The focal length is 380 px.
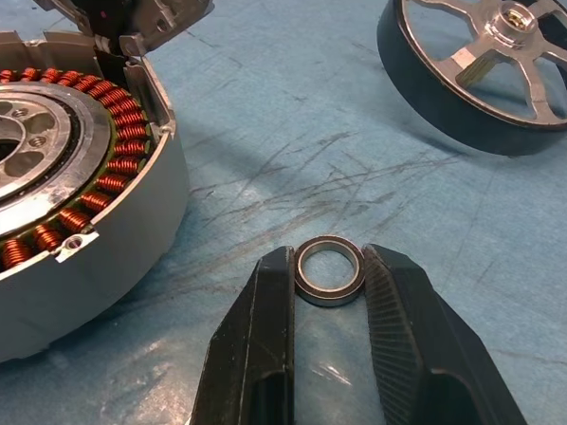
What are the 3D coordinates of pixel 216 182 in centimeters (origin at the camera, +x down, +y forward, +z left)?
(-1.0, 12.6, 2.2)

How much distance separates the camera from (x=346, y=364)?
3.65 inches

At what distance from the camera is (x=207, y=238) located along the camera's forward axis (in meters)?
0.113

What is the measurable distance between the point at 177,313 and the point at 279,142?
0.072 metres

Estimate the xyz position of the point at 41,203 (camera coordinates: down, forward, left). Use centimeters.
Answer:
(-0.2, 7.9, 5.2)

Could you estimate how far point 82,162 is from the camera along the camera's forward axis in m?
0.089

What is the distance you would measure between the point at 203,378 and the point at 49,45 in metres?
0.114

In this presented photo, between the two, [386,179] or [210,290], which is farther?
[386,179]

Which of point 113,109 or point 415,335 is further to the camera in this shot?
point 113,109

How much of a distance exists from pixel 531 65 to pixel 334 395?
13.3cm

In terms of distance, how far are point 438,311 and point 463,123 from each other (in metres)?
0.086

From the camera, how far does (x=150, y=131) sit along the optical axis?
0.101 metres

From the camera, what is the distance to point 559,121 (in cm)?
13.0

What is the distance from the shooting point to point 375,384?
0.090 metres

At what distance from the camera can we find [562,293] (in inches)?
4.30

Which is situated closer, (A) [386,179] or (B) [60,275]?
(B) [60,275]

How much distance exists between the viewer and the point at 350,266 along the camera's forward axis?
0.357 ft
